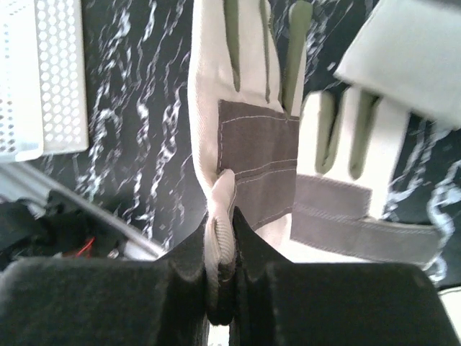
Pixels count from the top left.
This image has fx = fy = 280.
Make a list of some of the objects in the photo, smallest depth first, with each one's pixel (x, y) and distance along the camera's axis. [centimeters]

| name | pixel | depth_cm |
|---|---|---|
| white cloth | [408, 52] | 26.1 |
| white perforated tray | [43, 106] | 40.5 |

